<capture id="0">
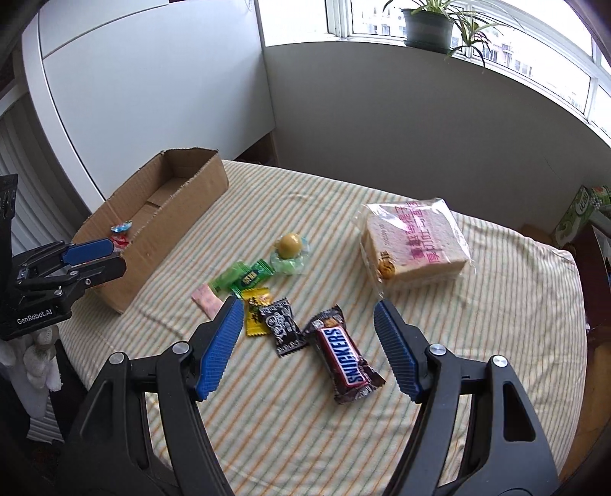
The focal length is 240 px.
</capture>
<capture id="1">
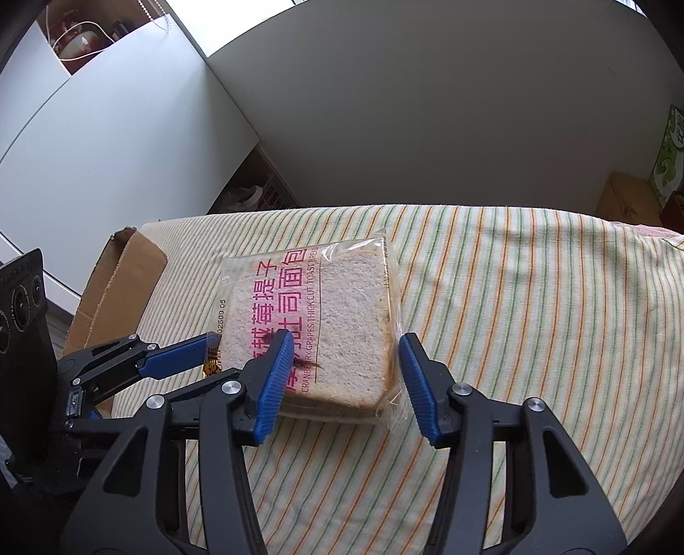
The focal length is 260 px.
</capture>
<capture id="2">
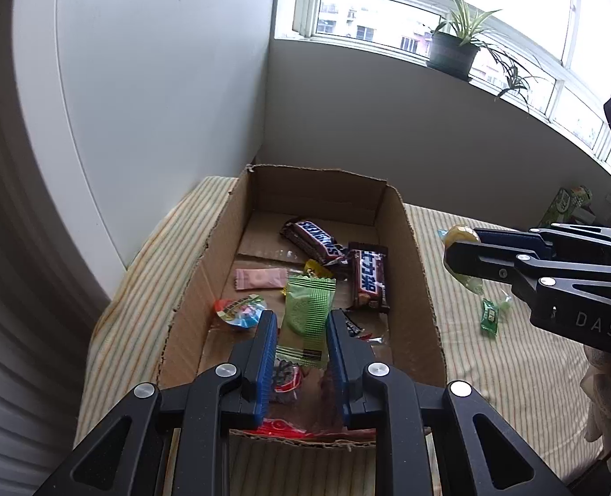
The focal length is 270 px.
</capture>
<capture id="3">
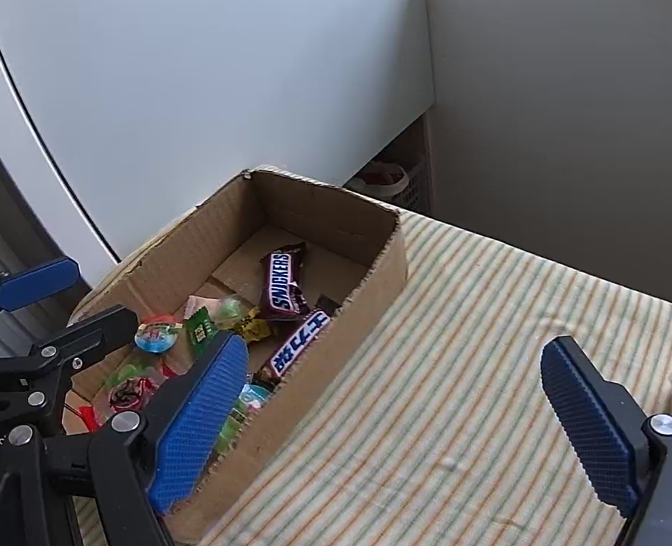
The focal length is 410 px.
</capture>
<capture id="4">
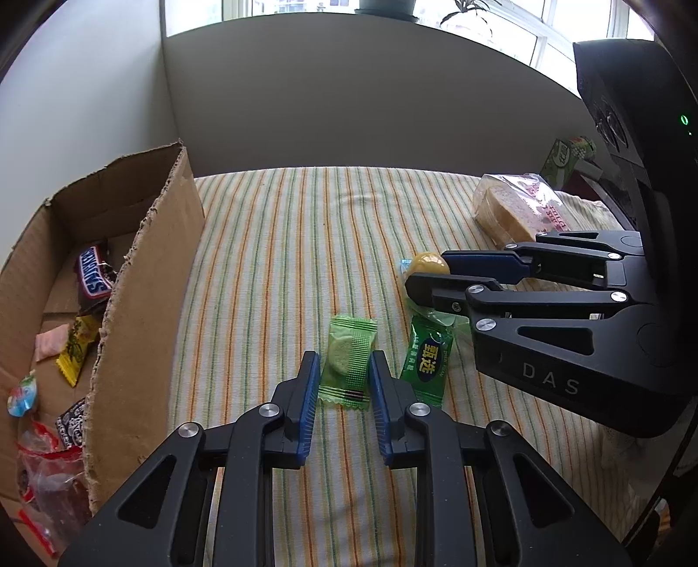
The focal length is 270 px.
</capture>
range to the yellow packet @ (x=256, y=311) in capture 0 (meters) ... 0.211
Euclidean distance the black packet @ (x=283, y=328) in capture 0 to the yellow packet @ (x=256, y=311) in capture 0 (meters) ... 0.032
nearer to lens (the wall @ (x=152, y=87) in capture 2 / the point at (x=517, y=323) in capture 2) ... wall @ (x=152, y=87) in capture 2
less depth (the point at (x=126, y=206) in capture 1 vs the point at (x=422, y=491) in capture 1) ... point at (x=422, y=491) in capture 1
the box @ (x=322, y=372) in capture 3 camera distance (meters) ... 0.250
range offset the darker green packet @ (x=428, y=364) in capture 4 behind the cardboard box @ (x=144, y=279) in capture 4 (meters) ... 0.038
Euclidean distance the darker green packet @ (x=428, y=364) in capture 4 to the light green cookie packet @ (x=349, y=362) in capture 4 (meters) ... 0.039
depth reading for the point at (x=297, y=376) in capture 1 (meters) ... 0.113
